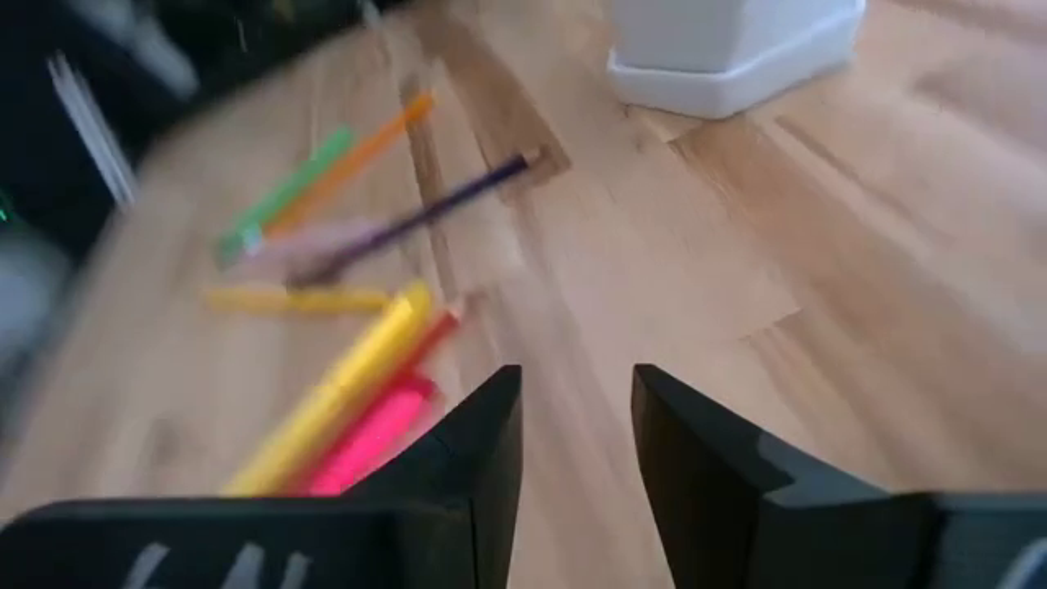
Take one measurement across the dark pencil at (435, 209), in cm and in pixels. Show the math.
Actual size: about 16.5 cm
Opposite edges: (296, 287), (542, 150)
Apparent size = sqrt((542 - 296)^2 + (287 - 150)^2) = 282 px
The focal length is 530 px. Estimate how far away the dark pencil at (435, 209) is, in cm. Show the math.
Depth = focal length * actual size / apparent size = 530 * 16.5 / 282 = 31.0 cm
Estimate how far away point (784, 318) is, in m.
0.18
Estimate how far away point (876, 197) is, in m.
0.20
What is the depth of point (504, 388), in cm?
9.1
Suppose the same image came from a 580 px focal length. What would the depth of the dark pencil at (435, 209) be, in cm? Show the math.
Depth = focal length * actual size / apparent size = 580 * 16.5 / 282 = 33.9 cm
